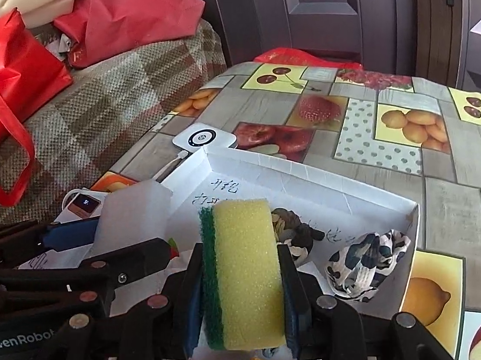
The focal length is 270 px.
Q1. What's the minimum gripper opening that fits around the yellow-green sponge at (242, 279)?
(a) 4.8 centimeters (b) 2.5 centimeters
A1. (b)

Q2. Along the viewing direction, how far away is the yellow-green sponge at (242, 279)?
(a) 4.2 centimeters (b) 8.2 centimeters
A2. (b)

